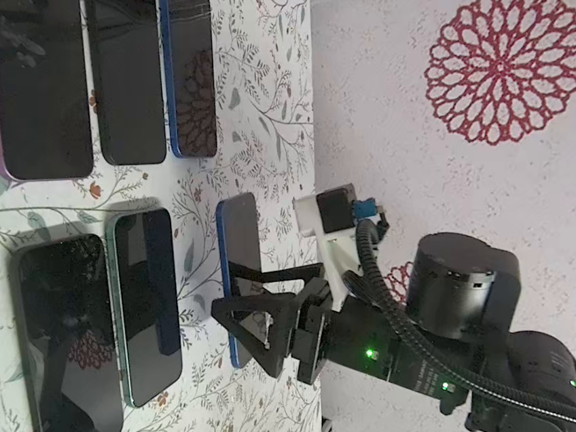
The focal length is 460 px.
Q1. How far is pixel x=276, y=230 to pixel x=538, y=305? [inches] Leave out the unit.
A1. 17.0

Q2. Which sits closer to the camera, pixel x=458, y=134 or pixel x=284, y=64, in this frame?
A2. pixel x=284, y=64

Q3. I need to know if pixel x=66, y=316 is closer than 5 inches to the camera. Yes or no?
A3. no

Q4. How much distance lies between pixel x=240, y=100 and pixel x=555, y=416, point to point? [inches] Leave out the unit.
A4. 16.1

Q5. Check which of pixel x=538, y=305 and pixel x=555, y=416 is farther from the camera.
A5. pixel x=538, y=305

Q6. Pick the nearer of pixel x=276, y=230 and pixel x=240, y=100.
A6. pixel x=240, y=100

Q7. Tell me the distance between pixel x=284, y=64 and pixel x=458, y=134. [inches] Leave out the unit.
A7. 11.9

